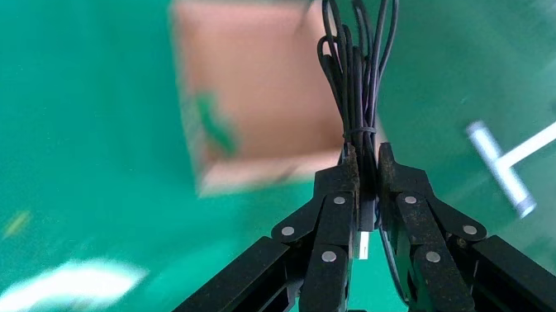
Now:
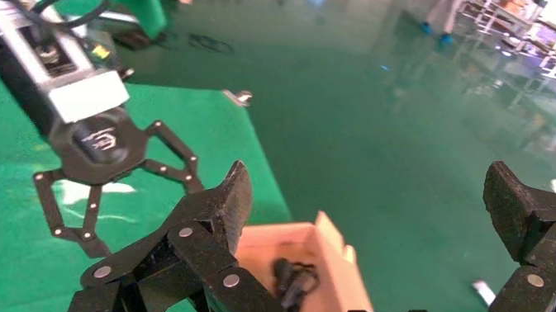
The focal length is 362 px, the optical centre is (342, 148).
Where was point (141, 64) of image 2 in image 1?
out of view
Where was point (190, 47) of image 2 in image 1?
out of view
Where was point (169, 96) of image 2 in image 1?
out of view
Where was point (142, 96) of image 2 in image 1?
out of view
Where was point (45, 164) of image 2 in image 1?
out of view
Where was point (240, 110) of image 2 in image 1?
out of view
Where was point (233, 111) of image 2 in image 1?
out of view
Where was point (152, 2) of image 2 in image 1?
out of view
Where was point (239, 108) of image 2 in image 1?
out of view
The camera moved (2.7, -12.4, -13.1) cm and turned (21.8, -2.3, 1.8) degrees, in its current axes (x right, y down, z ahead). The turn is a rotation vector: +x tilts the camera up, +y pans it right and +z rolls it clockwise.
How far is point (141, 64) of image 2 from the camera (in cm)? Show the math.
Match in image 1: out of view, so can't triangulate
Depth: about 221.0 cm
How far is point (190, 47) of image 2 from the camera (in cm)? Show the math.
Match in image 1: out of view, so can't triangulate
Depth: about 260.4 cm
